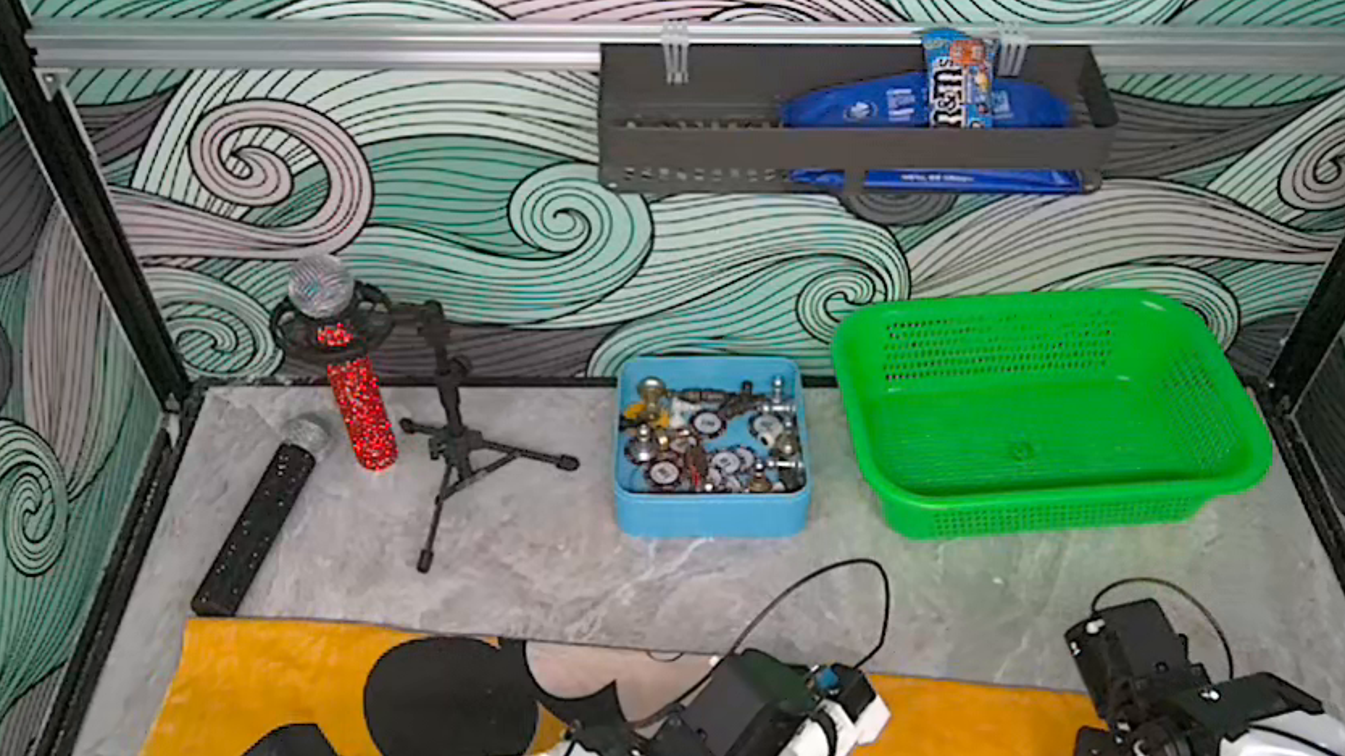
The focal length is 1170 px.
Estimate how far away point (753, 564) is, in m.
1.093
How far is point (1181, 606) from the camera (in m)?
1.065
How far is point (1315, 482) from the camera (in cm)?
122.2
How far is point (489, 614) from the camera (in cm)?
105.7
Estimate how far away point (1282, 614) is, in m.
1.060
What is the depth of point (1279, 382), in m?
1.254
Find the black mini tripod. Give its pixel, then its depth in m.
(460, 452), 1.093 m
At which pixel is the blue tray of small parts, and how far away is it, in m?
(716, 447), 1.176 m
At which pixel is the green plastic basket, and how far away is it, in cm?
(1115, 413), 120.5 cm
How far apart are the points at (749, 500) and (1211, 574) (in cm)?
43.3
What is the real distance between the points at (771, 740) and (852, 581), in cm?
40.0
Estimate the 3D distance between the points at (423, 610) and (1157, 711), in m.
0.639
